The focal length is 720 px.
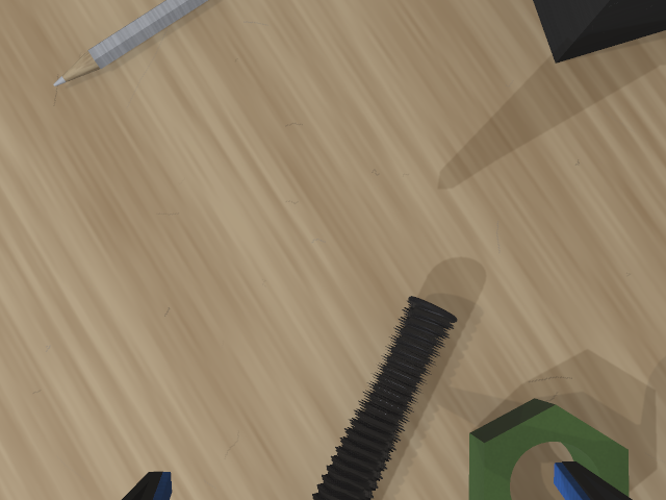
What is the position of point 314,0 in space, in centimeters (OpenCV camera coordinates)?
(-0.6, -8.1, 23.4)

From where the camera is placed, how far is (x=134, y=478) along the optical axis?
21.6 cm

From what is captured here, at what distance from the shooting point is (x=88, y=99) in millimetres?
229

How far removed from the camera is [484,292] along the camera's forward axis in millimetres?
224

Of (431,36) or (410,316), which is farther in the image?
(431,36)

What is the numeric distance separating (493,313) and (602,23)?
0.09 metres

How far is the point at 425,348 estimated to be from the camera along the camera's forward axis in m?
0.20

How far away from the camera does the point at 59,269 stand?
223 mm

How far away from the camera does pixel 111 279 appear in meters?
0.22

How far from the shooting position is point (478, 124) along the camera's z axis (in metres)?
0.23

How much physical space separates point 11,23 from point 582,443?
217 millimetres

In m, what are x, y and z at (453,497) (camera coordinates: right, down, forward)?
(0.036, 0.074, 0.217)

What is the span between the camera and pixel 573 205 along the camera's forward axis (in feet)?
0.75

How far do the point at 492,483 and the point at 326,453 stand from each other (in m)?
0.05

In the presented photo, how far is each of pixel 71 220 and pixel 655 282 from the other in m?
0.18
